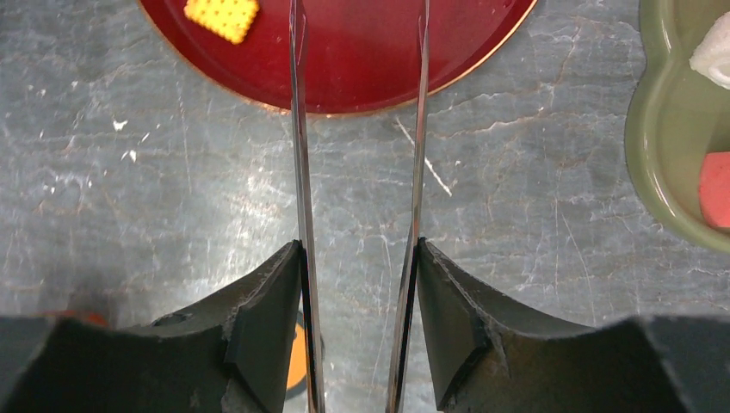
What's the distance from my viewpoint to pixel [118, 244]?
(A) 106.9 centimetres (B) 55.6 centimetres (C) 28.9 centimetres
C
Determine the distance from pixel [118, 244] to pixel [566, 165].
(A) 17.9 centimetres (B) 65.2 centimetres (C) 34.2 centimetres (D) 9.4 centimetres
C
Find the depth of pixel [325, 153].
(A) 27.3 centimetres (B) 49.6 centimetres
A
What distance separates pixel [385, 214] from the camera?
(A) 27.3 centimetres (B) 42.9 centimetres (C) 67.4 centimetres (D) 17.4 centimetres
A
How far is pixel [566, 165] from me, looking through this camera?
(A) 56.1 centimetres (B) 26.2 centimetres
B
Find the distance between pixel [325, 153] and pixel [689, 184].
(A) 25.1 centimetres (B) 43.7 centimetres
A
Say how far pixel [382, 175] is from pixel [385, 214].
(A) 1.6 centimetres (B) 2.8 centimetres
B
Estimate the distance between the camera and pixel [689, 184].
(A) 45.6 centimetres (B) 25.0 centimetres
B
